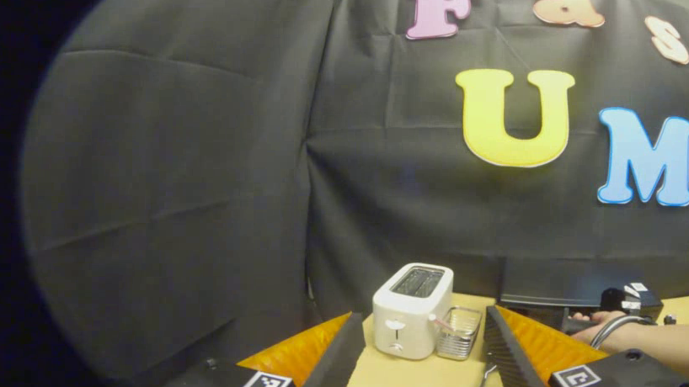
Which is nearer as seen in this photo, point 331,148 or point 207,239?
point 207,239

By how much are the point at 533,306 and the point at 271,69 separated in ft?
3.09

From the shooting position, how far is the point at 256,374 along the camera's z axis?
75 millimetres

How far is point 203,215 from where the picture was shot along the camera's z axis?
24.12 inches

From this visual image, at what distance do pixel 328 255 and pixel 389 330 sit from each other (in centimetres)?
49.7

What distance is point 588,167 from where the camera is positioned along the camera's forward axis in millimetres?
495

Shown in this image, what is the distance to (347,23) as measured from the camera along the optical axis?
33.93 inches

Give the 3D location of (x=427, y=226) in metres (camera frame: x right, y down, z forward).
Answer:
(0.249, 0.116, 0.783)

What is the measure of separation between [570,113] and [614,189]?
282 mm

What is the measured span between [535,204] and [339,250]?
0.65 meters

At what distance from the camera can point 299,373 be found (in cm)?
8.6

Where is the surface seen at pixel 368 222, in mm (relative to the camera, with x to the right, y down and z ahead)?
(78, 109, 886)

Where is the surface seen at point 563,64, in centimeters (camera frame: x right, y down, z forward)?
(59.3, -44.3, 49.8)

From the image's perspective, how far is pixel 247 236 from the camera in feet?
2.35

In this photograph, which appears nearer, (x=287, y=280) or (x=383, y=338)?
(x=383, y=338)

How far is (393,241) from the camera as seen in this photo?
33.78 inches

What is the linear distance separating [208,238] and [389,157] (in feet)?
1.91

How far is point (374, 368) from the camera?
0.45 meters

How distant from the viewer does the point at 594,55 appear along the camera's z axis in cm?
42.6

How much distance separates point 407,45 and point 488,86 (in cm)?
32.3

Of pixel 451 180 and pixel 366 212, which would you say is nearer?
pixel 451 180
